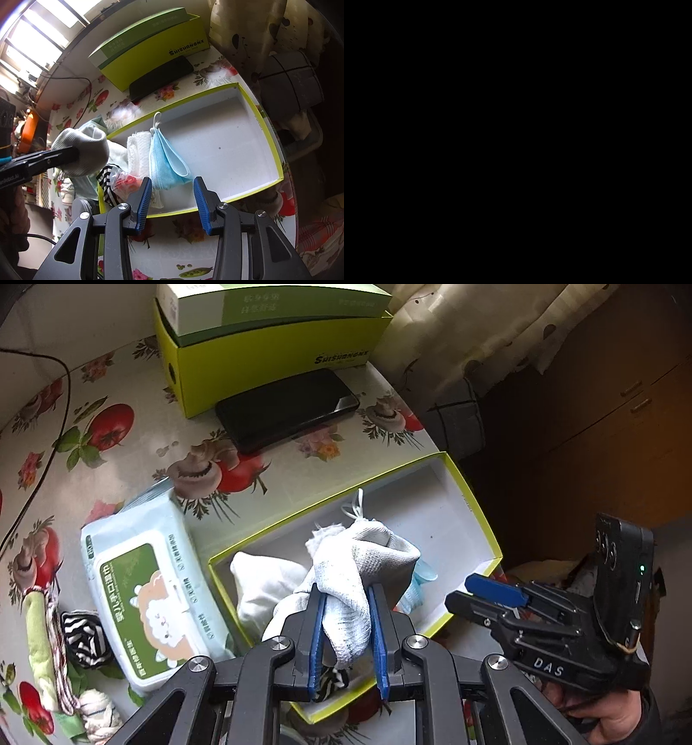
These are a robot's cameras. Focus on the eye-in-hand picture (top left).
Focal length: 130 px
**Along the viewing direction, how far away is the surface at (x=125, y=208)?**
7.4 centimetres or so.

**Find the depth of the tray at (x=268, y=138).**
Somewhere near 13.2 centimetres.

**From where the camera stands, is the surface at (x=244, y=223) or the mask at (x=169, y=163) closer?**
The surface at (x=244, y=223) is closer.

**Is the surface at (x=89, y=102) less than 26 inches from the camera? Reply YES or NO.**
YES.

